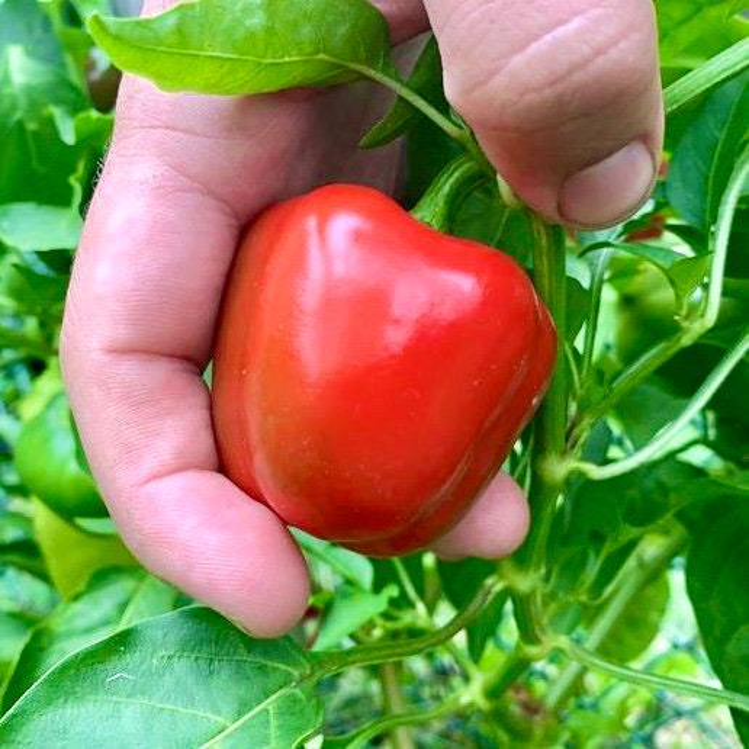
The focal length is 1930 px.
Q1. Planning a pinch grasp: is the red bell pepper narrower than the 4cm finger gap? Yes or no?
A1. No

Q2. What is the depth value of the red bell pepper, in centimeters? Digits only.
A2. 34.9

